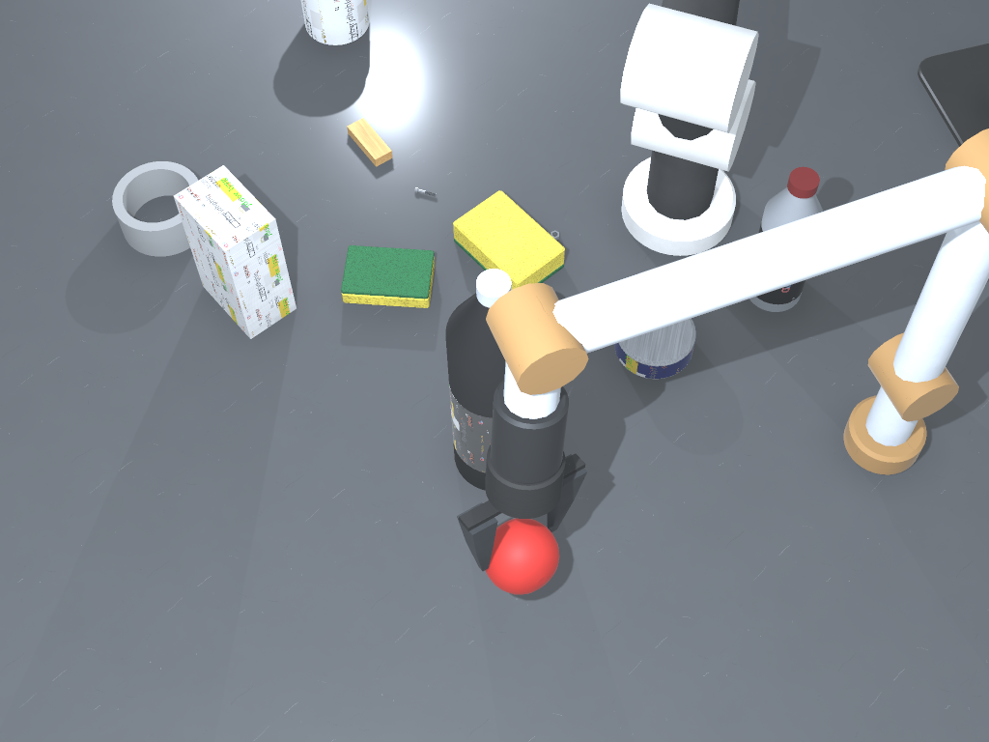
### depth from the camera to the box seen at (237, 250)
The depth is 141 centimeters.

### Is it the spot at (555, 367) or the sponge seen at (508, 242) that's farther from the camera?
The sponge seen at (508, 242) sits farther back.

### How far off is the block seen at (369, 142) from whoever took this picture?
It's roughly 166 centimeters from the lens.

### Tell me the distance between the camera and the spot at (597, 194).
Its depth is about 163 centimeters.

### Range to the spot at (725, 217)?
The depth is 157 centimeters.

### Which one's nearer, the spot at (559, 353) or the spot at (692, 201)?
The spot at (559, 353) is closest.

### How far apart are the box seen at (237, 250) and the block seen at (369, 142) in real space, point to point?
Best guess: 31 centimeters.

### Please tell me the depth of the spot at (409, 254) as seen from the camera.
Approximately 156 centimeters.

